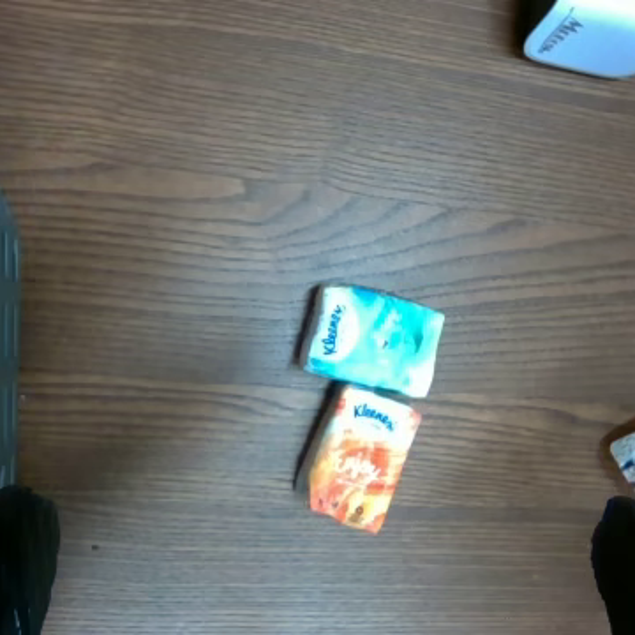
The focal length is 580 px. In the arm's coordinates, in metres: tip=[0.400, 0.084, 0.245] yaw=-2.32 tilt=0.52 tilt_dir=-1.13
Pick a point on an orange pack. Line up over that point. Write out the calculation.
Orange pack: at (358, 457)
Spot straight below the gripper: (231, 383)
Error right in the picture ~ 0.071 m
Error up in the picture ~ -0.041 m
Picture right, in the arm's axes = (cos(yaw), sin(yaw)) = (cos(-2.32), sin(-2.32)) = (-0.681, -0.732)
Picture up, in the arm's axes = (-sin(yaw), cos(yaw)) = (0.732, -0.681)
Move = error right * picture right + error up * picture up = 0.071 * (-0.681, -0.732) + (-0.041) * (0.732, -0.681) = (-0.078, -0.024) m
Target = tip + move = (0.400, 0.084) + (-0.078, -0.024) = (0.322, 0.060) m
Length of the move = sqrt((-0.078)**2 + (-0.024)**2) = 0.082 m
Lined up before the move (within 0.02 m)? 0.082 >= 0.02, so no
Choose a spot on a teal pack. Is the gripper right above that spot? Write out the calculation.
Teal pack: at (371, 344)
Spot straight below the gripper: (231, 383)
Error right in the picture ~ 0.076 m
Error up in the picture ~ 0.024 m
Picture right, in the arm's axes = (cos(yaw), sin(yaw)) = (cos(-2.32), sin(-2.32)) = (-0.681, -0.732)
Picture up, in the arm's axes = (-sin(yaw), cos(yaw)) = (0.732, -0.681)
Move = error right * picture right + error up * picture up = 0.076 * (-0.681, -0.732) + 0.024 * (0.732, -0.681) = (-0.034, -0.072) m
Target = tip + move = (0.400, 0.084) + (-0.034, -0.072) = (0.366, 0.012) m
Length of the move = sqrt((-0.034)**2 + (-0.072)**2) = 0.080 m
Lined up (within 0.02 m)? 0.080 >= 0.02, so no
